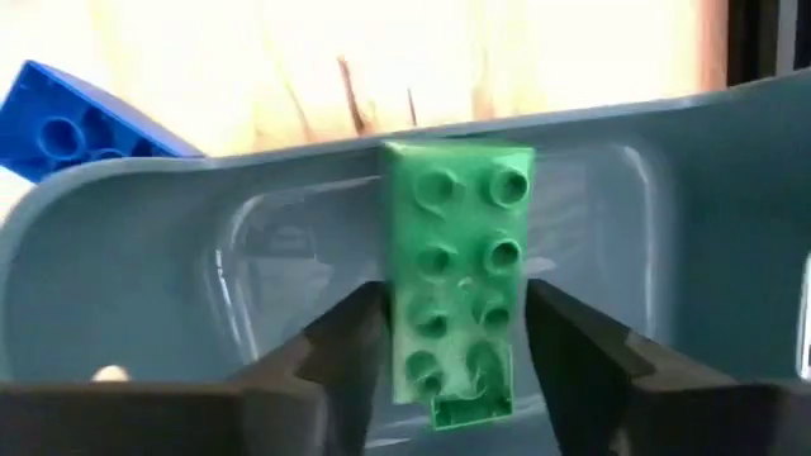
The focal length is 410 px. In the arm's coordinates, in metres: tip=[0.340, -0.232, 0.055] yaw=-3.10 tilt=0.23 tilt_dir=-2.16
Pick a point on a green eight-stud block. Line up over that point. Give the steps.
Green eight-stud block: at (459, 275)
Spot straight below the gripper: (450, 299)
Error right in the image ≈ -0.001 m
Error up in the image ≈ 0.010 m
Image right, in the arm's axes = (cos(yaw), sin(yaw)) = (cos(-3.10), sin(-3.10)) = (-0.999, -0.042)
Image up, in the arm's axes = (-sin(yaw), cos(yaw)) = (0.042, -0.999)
Move = error right × image right + error up × image up = -0.001 × (-0.999, -0.042) + 0.010 × (0.042, -0.999) = (0.001, -0.010) m
Target = tip + move = (0.340, -0.232) + (0.001, -0.010) = (0.341, -0.242) m
Length of the move = √(0.001² + (-0.010)²) = 0.010 m
Lined up to begin with (within 0.02 m)? 0.010 < 0.02, so yes
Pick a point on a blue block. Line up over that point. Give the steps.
Blue block: at (76, 124)
Spot straight below the gripper: (450, 299)
Error right in the image ≈ -0.105 m
Error up in the image ≈ 0.046 m
Image right, in the arm's axes = (cos(yaw), sin(yaw)) = (cos(-3.10), sin(-3.10)) = (-0.999, -0.042)
Image up, in the arm's axes = (-sin(yaw), cos(yaw)) = (0.042, -0.999)
Move = error right × image right + error up × image up = -0.105 × (-0.999, -0.042) + 0.046 × (0.042, -0.999) = (0.107, -0.042) m
Target = tip + move = (0.340, -0.232) + (0.107, -0.042) = (0.447, -0.274) m
Length of the move = √(0.107² + (-0.042)²) = 0.115 m
Lined up to begin with (within 0.02 m)? 0.115 ≥ 0.02, so no
